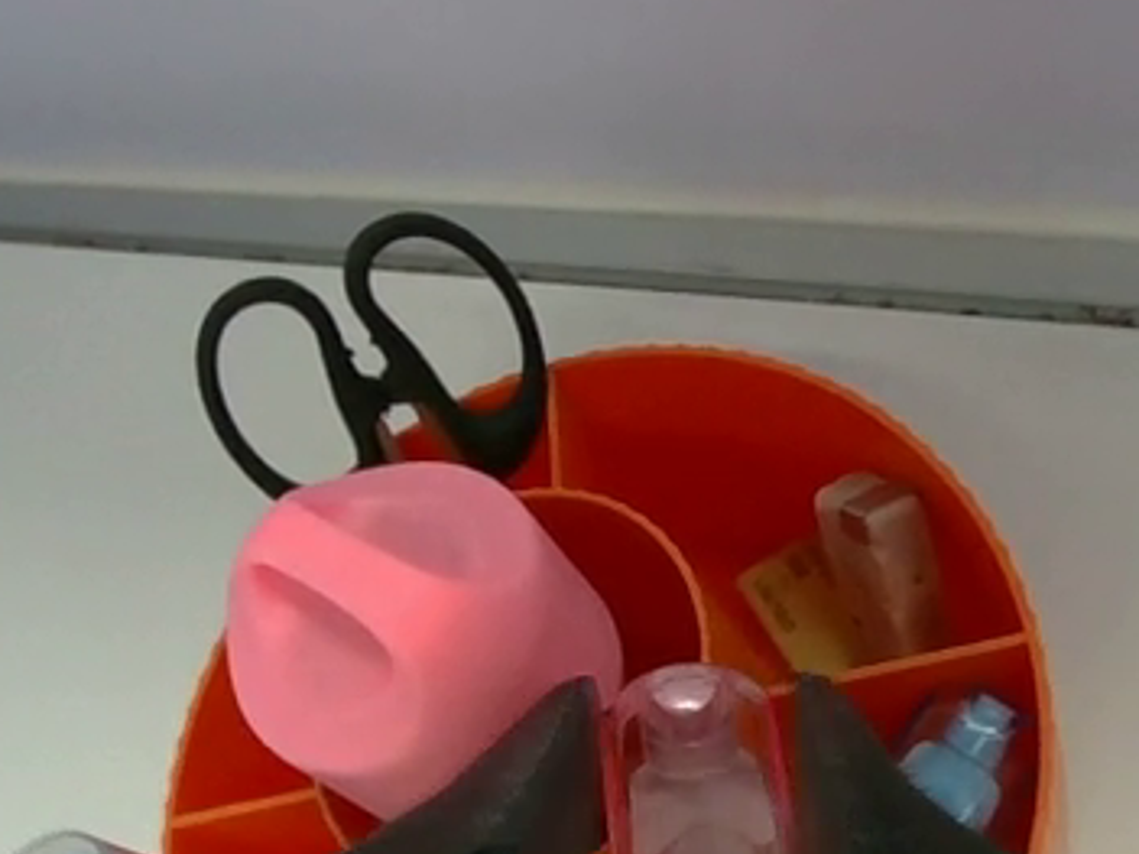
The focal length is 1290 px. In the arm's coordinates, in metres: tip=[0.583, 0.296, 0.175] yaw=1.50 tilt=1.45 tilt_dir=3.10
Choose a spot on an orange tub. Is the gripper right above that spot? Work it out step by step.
Orange tub: pixel (676, 472)
Spot straight below the gripper: (691, 713)
Gap right in the picture ≈ -0.026 m
Gap up in the picture ≈ 0.088 m
Picture right, in the arm's axes = (cos(yaw), sin(yaw)) = (cos(1.50), sin(1.50)) = (0.071, 0.997)
Picture up, in the arm's axes = (-sin(yaw), cos(yaw)) = (-0.997, 0.071)
Move = gap right × picture right + gap up × picture up = -0.026 × (0.071, 0.997) + 0.088 × (-0.997, 0.071) = (-0.090, -0.020) m
Target = tip + move = (0.583, 0.296) + (-0.090, -0.020) = (0.493, 0.276) m
Distance to move = √((-0.090)² + (-0.020)²) = 0.092 m
Lined up (within 0.02 m)? 0.092 ≥ 0.02, so no
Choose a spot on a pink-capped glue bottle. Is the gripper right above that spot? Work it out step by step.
Pink-capped glue bottle: pixel (410, 612)
Spot straight below the gripper: (691, 713)
Gap right in the picture ≈ -0.028 m
Gap up in the picture ≈ 0.008 m
Picture right, in the arm's axes = (cos(yaw), sin(yaw)) = (cos(1.50), sin(1.50)) = (0.071, 0.997)
Picture up, in the arm's axes = (-sin(yaw), cos(yaw)) = (-0.997, 0.071)
Move = gap right × picture right + gap up × picture up = -0.028 × (0.071, 0.997) + 0.008 × (-0.997, 0.071) = (-0.010, -0.027) m
Target = tip + move = (0.583, 0.296) + (-0.010, -0.027) = (0.573, 0.269) m
Distance to move = √((-0.010)² + (-0.027)²) = 0.029 m
Lined up (within 0.02 m)? 0.029 ≥ 0.02, so no
